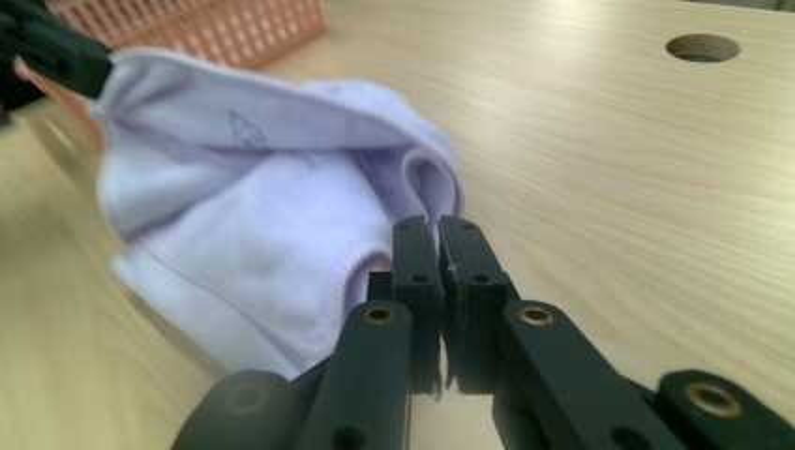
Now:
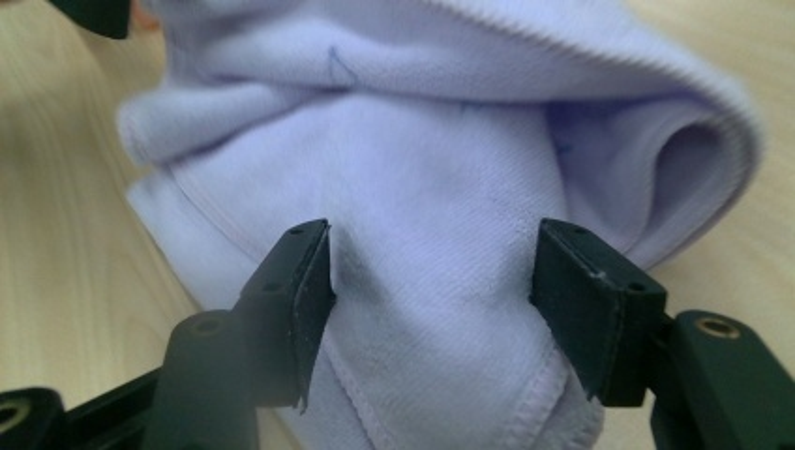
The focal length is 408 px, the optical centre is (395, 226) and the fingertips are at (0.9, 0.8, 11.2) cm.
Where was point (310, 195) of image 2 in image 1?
[233, 235]
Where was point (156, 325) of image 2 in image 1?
[135, 356]
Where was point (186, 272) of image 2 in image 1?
[162, 307]
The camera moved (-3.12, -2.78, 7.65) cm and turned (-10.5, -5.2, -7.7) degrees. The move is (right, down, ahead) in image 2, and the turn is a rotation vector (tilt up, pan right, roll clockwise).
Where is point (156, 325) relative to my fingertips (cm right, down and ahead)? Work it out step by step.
In image 1: (135, 356)
Lens distortion: small
Without the rotation = (135, 356) rotated by (10.5, 5.2, 7.7) degrees = (183, 243)
Parallax in y = 243 - 325 = -82 px
Pixels from centre = 243 - 226 = 17 px
Depth = (focal length * move down - pixels from centre * move ahead) / parallax = (408 * (-2.78) - 17 * 7.65) / (-82) = (-1134.24 - 130.05) / (-82) = -1264.29 / (-82) = 15.4 cm
Right of the camera = (x - centre x) * depth / focal length = (156 - 395) * 15.4 / 408 = -9.0 cm
Down from the camera = (y - centre y) * depth / focal length = (325 - 226) * 15.4 / 408 = 3.7 cm
Offset = (right, down, depth) - fingertips = (-9.0, 3.7, 15.4) - (0.9, 0.8, 11.2) = (-9.9, 2.9, 4.2) cm
Between the fingers? no
